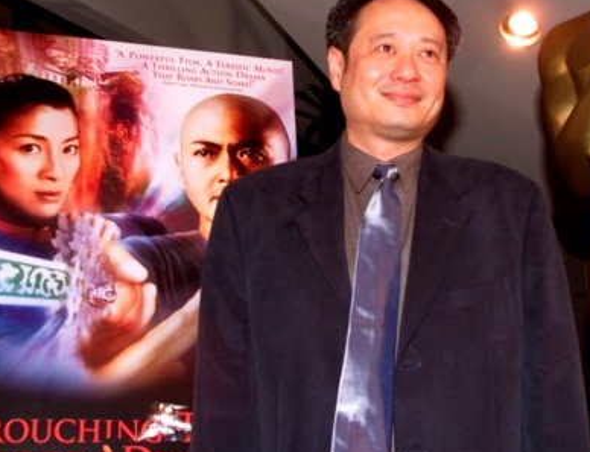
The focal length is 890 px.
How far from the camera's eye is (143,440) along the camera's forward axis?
7.60 feet

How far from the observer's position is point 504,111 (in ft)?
13.7

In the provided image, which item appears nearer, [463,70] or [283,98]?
[283,98]

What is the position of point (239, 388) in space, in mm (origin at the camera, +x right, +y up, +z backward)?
(-93, -275, -1521)

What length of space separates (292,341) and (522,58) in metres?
2.78

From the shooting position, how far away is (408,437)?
4.50 feet

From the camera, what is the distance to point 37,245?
236 centimetres

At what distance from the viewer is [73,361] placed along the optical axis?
7.62 feet

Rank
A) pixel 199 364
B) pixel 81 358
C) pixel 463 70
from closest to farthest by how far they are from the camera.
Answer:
pixel 199 364 < pixel 81 358 < pixel 463 70

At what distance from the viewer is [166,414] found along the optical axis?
2351mm

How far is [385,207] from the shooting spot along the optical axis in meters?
1.54

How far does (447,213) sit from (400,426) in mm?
388

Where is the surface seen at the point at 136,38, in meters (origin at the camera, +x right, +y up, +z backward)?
(-0.64, 0.76, -3.60)

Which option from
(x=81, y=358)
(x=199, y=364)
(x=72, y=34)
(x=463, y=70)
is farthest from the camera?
(x=463, y=70)

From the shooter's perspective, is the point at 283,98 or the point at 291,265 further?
the point at 283,98

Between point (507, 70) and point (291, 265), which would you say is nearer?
point (291, 265)

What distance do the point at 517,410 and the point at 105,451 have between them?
121cm

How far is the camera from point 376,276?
1.47 meters

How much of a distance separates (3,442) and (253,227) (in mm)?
1025

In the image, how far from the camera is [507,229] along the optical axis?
1541 mm

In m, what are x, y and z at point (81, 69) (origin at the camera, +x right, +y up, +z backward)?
(-0.60, 0.44, -2.53)

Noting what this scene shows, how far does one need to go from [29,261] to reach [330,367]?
117cm

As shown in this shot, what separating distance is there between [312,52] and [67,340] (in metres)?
2.45
